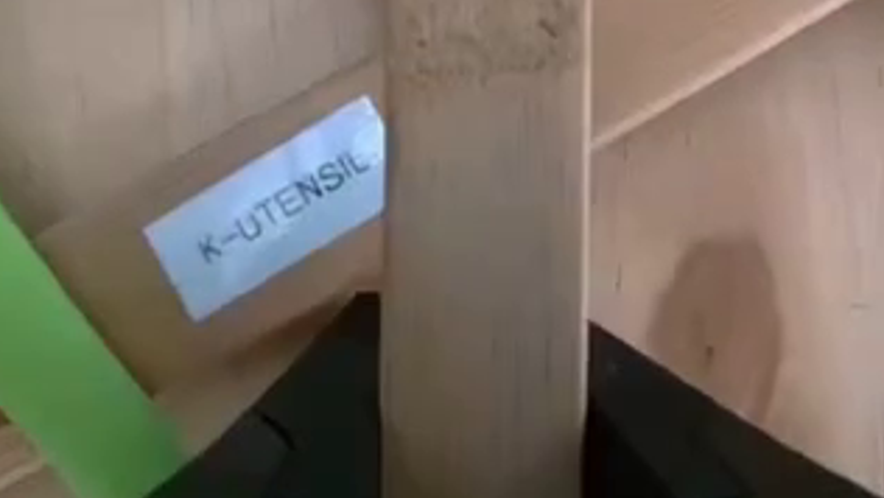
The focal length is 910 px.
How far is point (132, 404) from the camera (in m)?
0.099
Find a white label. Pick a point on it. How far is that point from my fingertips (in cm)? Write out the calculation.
Where the fingertips would meet: pixel (463, 328), depth ~ 10.9 cm
White label: pixel (309, 188), depth ~ 10.5 cm
Ahead = object depth - fingertip depth = 10.5 - 10.9 = -0.4 cm
Right of the fingertips ~ -1.8 cm
Down from the fingertips ~ -1.7 cm
Distance = sqrt(ahead**2 + right**2 + down**2) = sqrt((-0.4)**2 + (-1.8)**2 + (-1.7)**2) = 2.5 cm
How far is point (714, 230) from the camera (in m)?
0.115
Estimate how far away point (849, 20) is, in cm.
11.7
